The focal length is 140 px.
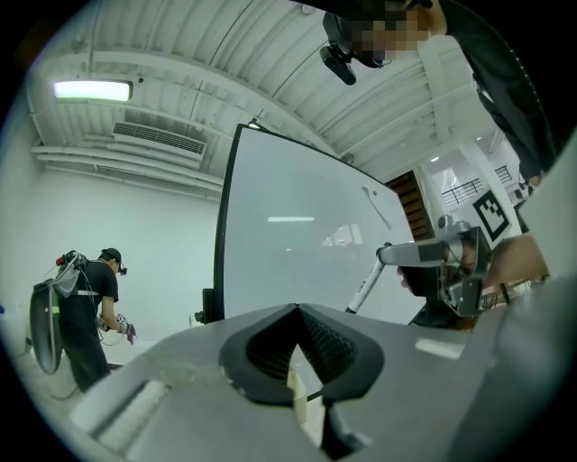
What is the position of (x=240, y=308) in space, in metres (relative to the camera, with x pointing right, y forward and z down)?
(-0.102, 0.248, 0.155)

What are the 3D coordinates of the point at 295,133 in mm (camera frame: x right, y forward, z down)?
(59, 1468, -1219)

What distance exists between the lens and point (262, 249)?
0.313 meters

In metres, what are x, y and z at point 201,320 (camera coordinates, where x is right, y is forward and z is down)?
(-0.168, 0.203, 0.167)

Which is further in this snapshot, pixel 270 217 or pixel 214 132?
pixel 214 132

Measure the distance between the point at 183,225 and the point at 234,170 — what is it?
1903mm

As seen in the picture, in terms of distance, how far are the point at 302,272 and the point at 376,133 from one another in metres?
2.028

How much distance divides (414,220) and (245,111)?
358.0 centimetres

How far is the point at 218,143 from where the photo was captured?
57.18 inches

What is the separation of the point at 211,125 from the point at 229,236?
177.9 cm

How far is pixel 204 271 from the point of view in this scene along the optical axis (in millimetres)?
1666

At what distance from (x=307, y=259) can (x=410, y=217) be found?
3.300 m

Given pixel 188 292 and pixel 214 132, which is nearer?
pixel 214 132

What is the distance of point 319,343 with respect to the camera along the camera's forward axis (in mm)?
72

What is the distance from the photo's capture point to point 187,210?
174.0 centimetres

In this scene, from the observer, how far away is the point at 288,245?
1.139 feet

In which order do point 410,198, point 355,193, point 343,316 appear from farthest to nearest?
1. point 410,198
2. point 355,193
3. point 343,316

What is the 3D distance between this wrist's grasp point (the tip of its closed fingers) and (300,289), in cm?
23.0

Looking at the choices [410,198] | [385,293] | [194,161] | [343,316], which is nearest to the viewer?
[343,316]

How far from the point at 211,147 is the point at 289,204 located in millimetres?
1843

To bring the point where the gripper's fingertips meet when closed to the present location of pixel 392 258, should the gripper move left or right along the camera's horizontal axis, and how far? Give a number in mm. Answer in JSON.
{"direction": "right", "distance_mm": 117}

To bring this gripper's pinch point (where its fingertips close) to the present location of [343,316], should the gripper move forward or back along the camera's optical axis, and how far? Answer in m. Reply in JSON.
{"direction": "back", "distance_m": 0.032}

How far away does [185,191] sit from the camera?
1.669 metres

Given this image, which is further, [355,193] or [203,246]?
[203,246]

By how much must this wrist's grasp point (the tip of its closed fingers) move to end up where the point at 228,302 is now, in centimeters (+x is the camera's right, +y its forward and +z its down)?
(-13.2, 13.1, 8.7)

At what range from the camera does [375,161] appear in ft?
6.096

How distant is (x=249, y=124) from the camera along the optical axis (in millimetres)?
1065
